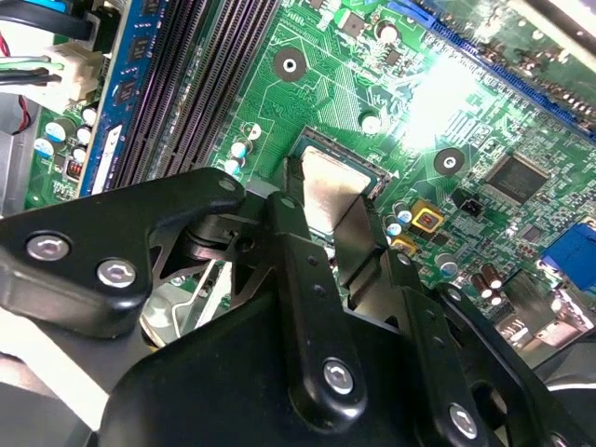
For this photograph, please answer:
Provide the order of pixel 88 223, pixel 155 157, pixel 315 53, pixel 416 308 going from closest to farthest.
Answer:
pixel 88 223, pixel 416 308, pixel 315 53, pixel 155 157

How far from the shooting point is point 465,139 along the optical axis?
0.482 feet

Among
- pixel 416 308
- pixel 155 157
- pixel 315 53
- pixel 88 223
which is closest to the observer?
pixel 88 223

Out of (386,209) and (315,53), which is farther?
(386,209)

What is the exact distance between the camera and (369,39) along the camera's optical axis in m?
0.130

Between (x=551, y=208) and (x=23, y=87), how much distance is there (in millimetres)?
205

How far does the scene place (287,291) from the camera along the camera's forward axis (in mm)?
80

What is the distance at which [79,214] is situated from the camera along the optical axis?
73 millimetres

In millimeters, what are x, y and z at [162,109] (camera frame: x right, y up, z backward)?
(-52, 43, -142)

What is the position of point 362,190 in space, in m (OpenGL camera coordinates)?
(0.028, 0.013, -0.155)

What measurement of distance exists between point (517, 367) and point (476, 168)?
84 millimetres

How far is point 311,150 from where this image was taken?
148 mm

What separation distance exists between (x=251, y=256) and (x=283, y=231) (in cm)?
1.5

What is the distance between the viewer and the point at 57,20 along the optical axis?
102mm

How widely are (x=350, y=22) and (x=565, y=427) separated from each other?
13.2 cm

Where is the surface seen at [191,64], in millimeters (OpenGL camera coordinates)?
(-39, 58, -136)

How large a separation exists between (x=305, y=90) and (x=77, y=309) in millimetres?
110

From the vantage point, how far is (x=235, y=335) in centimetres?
6.9

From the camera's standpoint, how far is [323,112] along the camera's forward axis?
144mm

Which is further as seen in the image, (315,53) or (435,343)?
(315,53)

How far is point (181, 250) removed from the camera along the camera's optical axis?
4.21 inches

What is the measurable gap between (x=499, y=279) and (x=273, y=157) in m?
0.118

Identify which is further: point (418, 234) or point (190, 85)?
point (418, 234)
